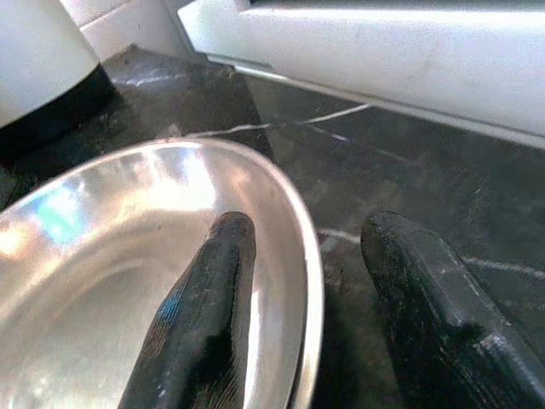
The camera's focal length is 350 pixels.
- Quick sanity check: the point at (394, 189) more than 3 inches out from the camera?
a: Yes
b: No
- a
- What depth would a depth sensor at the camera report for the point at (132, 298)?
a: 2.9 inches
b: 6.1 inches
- b
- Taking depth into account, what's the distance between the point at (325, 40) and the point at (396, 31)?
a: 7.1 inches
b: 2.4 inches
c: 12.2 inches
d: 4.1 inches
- b
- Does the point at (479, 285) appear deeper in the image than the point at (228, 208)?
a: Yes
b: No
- b
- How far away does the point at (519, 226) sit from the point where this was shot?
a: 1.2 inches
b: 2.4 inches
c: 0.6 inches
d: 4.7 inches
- d
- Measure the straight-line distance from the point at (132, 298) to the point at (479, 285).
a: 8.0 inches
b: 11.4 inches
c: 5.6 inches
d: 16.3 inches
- c
